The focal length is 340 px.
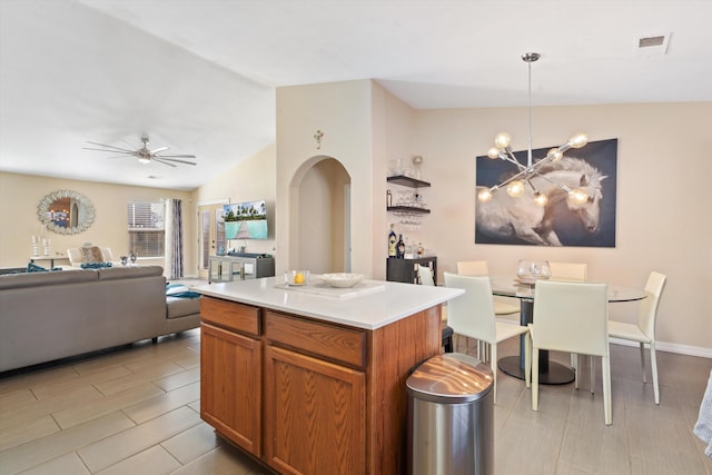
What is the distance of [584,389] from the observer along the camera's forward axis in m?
2.75

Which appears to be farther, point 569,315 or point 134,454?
point 569,315

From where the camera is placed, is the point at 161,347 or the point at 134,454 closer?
the point at 134,454

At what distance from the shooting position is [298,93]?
14.1ft

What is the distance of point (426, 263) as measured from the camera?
4297 millimetres

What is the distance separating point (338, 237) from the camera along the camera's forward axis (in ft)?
18.2

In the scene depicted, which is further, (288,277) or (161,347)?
(161,347)

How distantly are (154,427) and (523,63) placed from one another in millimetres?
4102

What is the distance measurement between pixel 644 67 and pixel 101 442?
4.92 metres

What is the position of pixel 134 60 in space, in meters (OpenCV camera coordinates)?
(-2.54, -2.02, 3.88)

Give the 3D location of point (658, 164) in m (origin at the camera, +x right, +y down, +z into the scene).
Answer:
(3.21, -0.78, 3.60)

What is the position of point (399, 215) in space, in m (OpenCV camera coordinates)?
(0.59, -0.30, 4.55)

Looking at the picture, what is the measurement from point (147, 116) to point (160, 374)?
393 centimetres

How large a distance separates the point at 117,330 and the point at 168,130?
11.6 ft

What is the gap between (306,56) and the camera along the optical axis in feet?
11.2

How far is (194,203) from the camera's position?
9.35m

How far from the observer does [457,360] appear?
5.41 ft

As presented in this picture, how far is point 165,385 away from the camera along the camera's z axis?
9.22 feet

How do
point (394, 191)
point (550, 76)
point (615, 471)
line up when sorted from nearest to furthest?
1. point (615, 471)
2. point (550, 76)
3. point (394, 191)

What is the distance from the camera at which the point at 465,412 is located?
132 cm

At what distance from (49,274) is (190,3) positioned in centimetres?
271

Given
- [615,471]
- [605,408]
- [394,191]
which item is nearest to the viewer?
[615,471]

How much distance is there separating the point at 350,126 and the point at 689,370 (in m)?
4.07
